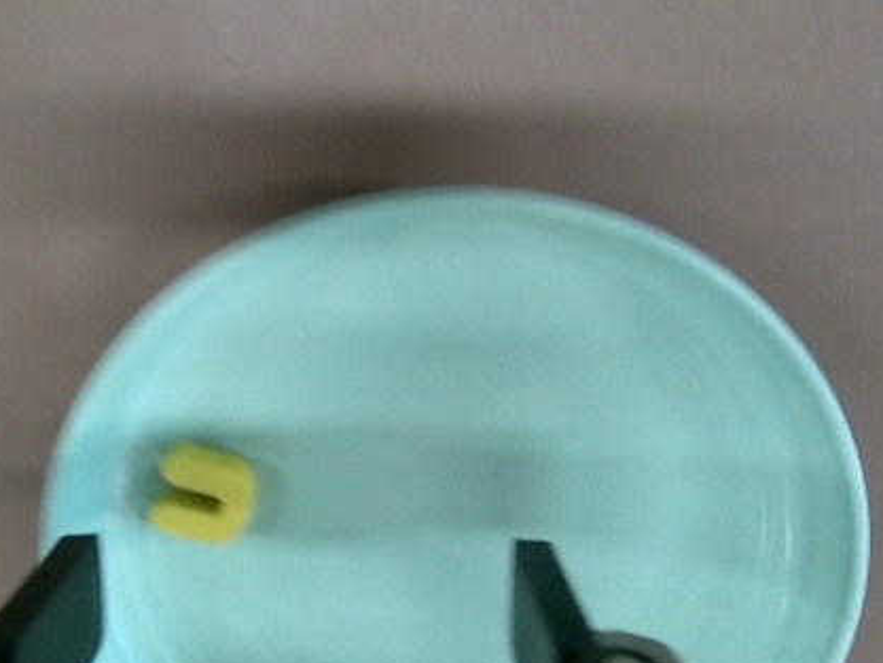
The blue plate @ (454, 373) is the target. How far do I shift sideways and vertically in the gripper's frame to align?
Go 3.3 cm to the right and 2.9 cm up.
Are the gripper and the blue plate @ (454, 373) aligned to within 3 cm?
no
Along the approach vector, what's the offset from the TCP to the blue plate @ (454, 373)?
I'd say 4.7 cm.
